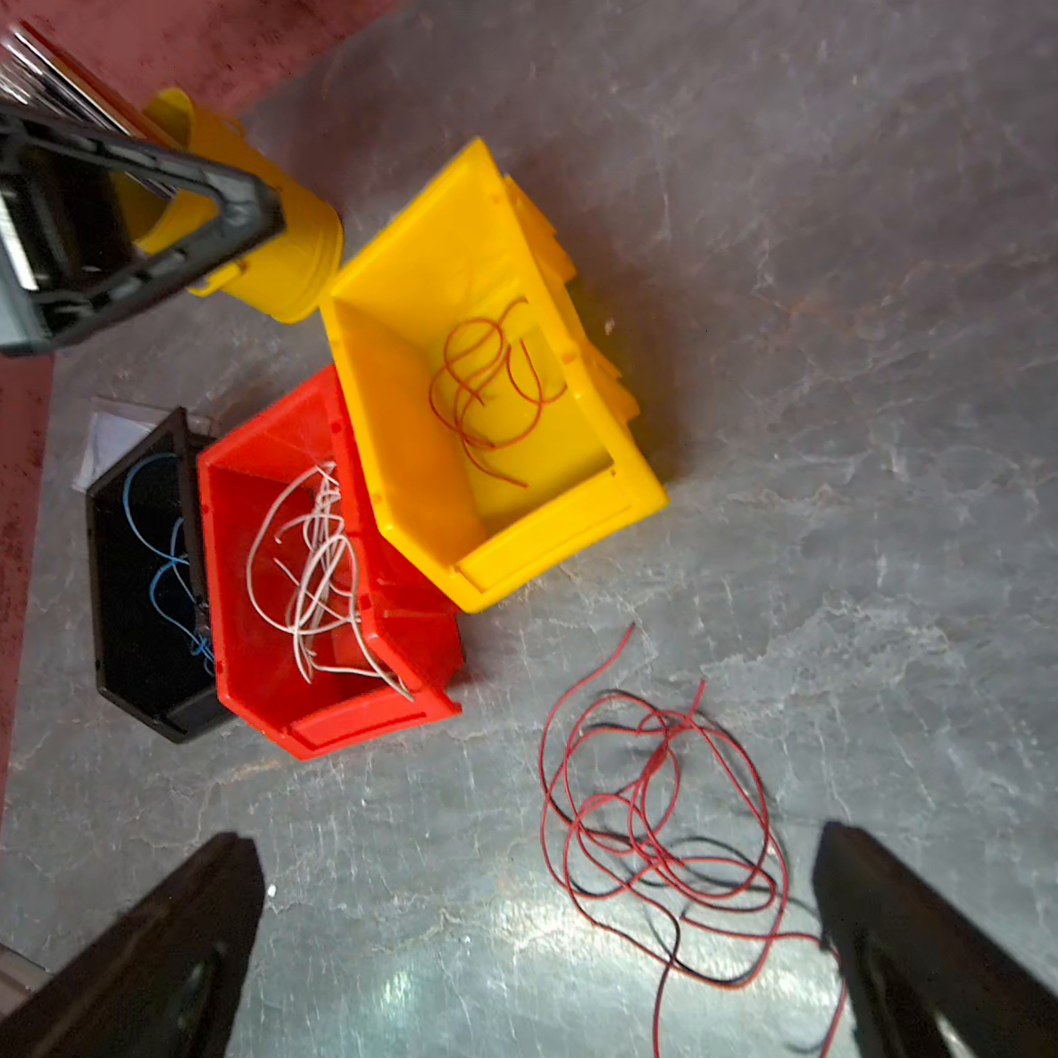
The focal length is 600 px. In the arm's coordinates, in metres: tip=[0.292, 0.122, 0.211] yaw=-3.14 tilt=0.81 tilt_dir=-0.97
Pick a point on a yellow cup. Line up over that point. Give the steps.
Yellow cup: at (277, 270)
Where the gripper would land: (765, 725)
Offset right in the picture ≈ -0.295 m
Offset up in the picture ≈ 0.266 m
Picture right, in the arm's axes = (cos(yaw), sin(yaw)) = (cos(-3.14), sin(-3.14)) = (-1.000, -0.002)
Picture up, in the arm's axes = (-sin(yaw), cos(yaw)) = (0.002, -1.000)
Move = offset right × picture right + offset up × picture up = -0.295 × (-1.000, -0.002) + 0.266 × (0.002, -1.000) = (0.296, -0.265) m
Goal = tip + move = (0.292, 0.122) + (0.296, -0.265) = (0.588, -0.143) m
Distance to move = √(0.296² + (-0.265)²) = 0.397 m
Lined up before moving (within 0.02 m)? 0.397 ≥ 0.02, so no
